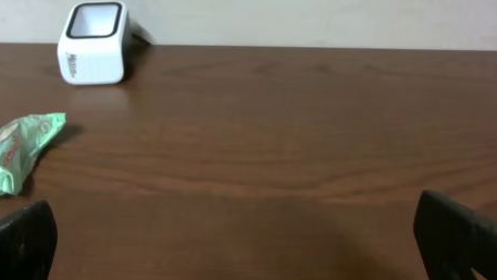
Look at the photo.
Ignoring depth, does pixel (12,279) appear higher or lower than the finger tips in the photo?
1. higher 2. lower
2
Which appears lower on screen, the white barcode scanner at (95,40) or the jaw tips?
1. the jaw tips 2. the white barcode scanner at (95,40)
1
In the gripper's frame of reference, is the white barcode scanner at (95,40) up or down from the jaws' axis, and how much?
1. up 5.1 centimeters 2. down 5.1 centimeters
2
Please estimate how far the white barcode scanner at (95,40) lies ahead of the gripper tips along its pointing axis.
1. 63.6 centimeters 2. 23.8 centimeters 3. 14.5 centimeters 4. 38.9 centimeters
4
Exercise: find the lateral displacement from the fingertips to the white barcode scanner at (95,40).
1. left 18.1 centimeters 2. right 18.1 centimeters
1
